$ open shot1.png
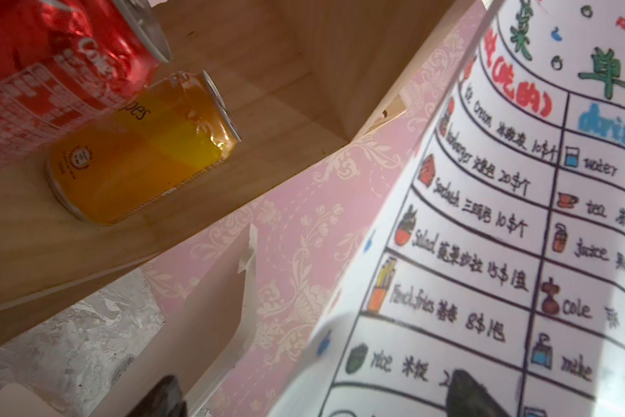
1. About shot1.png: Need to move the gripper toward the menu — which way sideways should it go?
right
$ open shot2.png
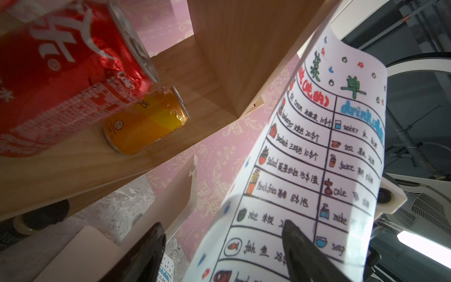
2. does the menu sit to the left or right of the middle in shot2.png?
right
